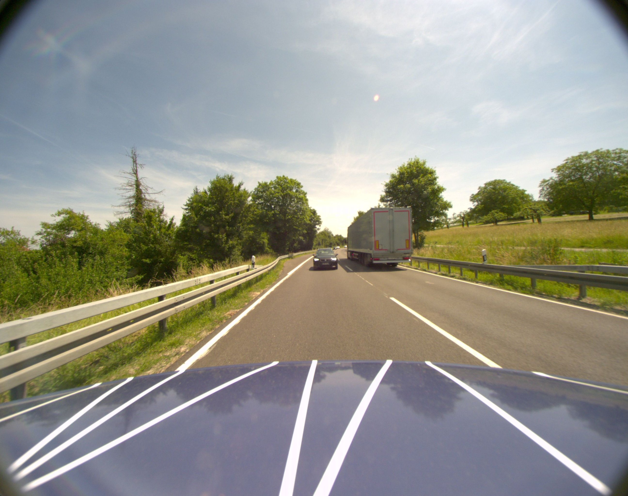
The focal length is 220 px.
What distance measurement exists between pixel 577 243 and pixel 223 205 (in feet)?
90.2

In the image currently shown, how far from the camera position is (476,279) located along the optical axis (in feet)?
31.1

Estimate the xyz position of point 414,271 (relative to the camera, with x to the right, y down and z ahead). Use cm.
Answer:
(638, 133, 1413)

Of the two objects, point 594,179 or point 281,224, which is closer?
point 281,224

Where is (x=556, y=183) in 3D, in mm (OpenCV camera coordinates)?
(47063, -13014, 43046)

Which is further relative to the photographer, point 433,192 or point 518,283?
point 433,192

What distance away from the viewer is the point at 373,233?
13610 mm

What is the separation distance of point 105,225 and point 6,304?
16.2 m

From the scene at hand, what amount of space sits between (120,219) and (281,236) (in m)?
21.6

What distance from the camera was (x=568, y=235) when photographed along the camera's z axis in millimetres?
19007

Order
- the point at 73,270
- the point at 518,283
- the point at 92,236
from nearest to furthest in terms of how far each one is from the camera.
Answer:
the point at 518,283, the point at 73,270, the point at 92,236

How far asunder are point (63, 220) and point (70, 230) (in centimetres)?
61

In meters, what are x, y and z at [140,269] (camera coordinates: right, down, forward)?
(-14.74, 1.63, 18.59)

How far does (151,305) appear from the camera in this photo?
383 cm

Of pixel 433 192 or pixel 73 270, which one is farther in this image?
pixel 433 192

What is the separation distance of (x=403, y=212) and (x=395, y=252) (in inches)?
87.4

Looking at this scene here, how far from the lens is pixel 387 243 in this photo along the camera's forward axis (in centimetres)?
1220

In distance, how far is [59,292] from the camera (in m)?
9.06

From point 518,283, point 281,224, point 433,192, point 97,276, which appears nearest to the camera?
point 518,283

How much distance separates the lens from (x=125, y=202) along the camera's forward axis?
24.7 meters

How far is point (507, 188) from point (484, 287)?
67178mm

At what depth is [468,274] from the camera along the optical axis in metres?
11.7

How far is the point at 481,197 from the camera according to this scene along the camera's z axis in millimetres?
60635
